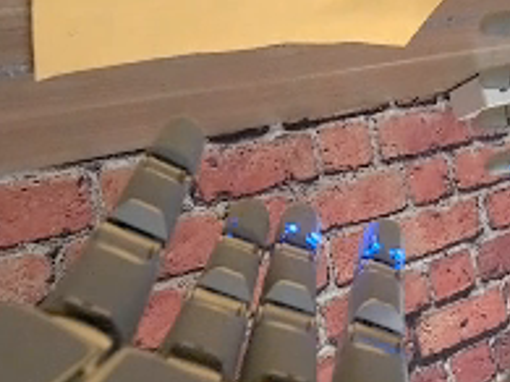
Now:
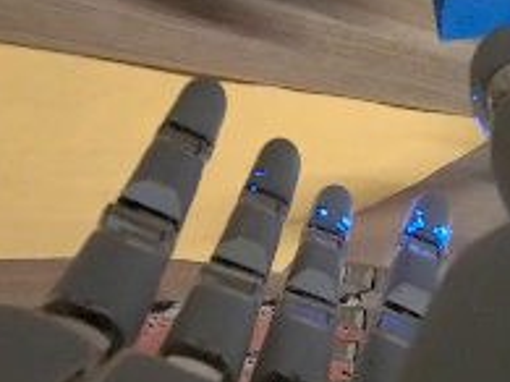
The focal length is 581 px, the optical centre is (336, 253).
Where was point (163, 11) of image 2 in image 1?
out of view
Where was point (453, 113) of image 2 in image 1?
out of view
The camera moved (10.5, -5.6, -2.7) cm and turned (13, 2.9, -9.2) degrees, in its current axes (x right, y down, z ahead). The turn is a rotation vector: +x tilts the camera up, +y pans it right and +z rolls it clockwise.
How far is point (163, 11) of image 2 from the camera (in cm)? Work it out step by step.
Match in image 1: out of view, so can't triangulate
Estimated depth: about 19.0 cm
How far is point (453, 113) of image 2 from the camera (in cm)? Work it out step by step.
Match in image 1: out of view, so can't triangulate
Estimated depth: about 30.0 cm
